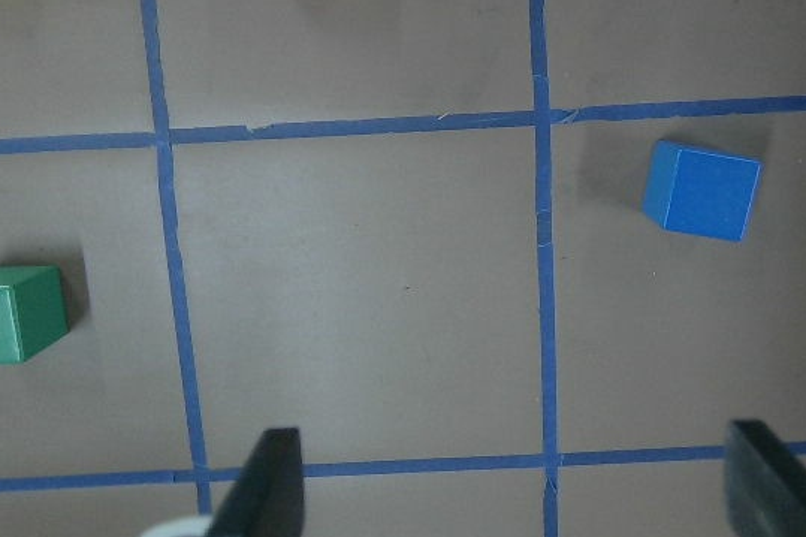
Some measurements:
**Is it accurate to tell a viewer of this photo that the blue block located at 702,189 sits on the left side of the green cube located at 21,308?**
no

**Scanning the image right to left, which of the green cube located at 21,308 or the blue block located at 702,189 would the arm reach last?**
the green cube

**Sliding a ruler held flat across the picture from its top edge downward, which of the green cube located at 21,308 or the blue block located at 702,189 does the ruler reach first?**
the blue block

